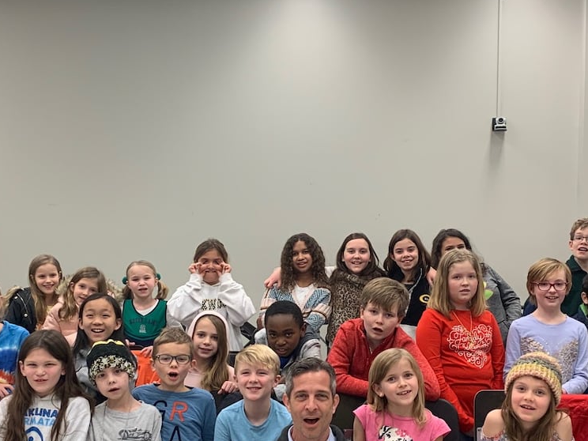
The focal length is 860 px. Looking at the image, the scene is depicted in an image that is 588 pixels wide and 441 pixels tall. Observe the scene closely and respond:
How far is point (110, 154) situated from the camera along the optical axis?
8552mm

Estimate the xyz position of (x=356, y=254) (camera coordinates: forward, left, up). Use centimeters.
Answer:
(495, -36, -20)

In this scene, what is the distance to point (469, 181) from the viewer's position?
8.15 meters

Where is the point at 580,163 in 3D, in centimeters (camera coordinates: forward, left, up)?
(784, -257, 50)

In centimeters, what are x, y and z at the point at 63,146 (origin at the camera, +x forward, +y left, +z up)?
(859, 226, 71)

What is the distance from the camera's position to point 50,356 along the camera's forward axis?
330 centimetres

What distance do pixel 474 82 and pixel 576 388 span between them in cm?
485

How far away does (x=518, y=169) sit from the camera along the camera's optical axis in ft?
26.6

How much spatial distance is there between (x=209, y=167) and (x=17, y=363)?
5.25 metres

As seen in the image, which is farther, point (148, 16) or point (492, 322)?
point (148, 16)

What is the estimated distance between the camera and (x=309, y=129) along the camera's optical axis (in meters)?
8.36

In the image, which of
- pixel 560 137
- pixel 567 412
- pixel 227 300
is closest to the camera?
pixel 567 412

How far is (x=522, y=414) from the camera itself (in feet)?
9.82

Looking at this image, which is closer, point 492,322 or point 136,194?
point 492,322

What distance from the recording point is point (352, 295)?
480 cm

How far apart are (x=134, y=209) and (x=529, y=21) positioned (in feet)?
13.5

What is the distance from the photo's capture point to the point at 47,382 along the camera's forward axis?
10.8ft

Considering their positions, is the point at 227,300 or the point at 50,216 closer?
the point at 227,300

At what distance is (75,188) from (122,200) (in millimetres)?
484

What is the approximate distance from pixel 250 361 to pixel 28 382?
0.87 m

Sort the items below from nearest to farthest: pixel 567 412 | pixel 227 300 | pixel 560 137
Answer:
pixel 567 412
pixel 227 300
pixel 560 137

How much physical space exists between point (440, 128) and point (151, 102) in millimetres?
2790

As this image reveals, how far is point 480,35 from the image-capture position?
26.9 feet
